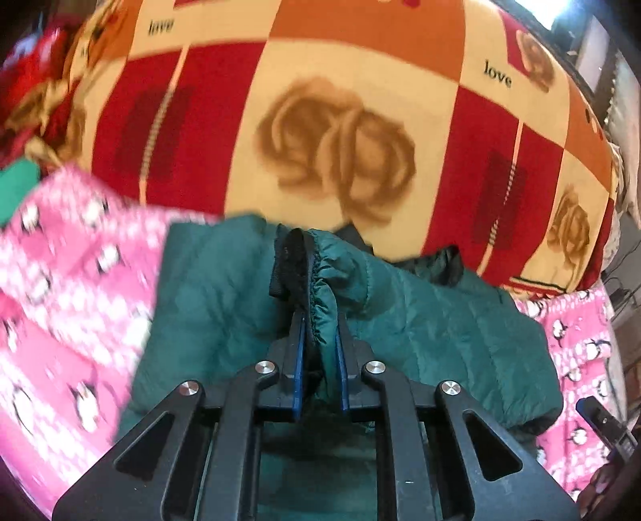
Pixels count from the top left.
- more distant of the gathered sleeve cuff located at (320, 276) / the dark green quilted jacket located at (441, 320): The dark green quilted jacket
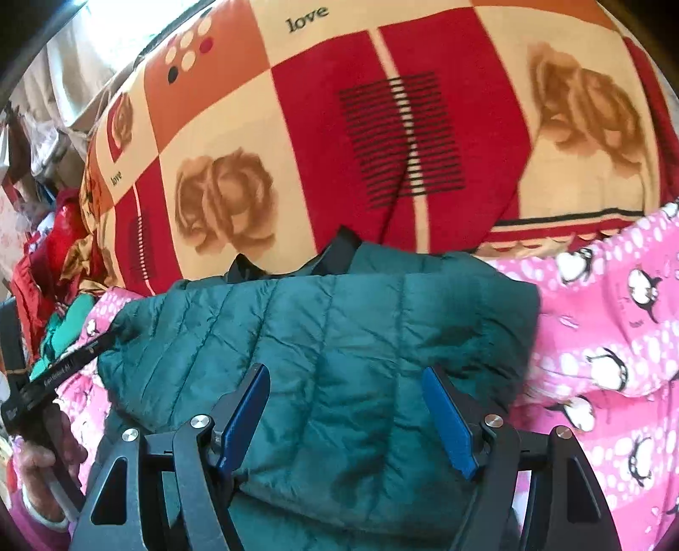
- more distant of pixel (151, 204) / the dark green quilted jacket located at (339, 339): Pixel (151, 204)
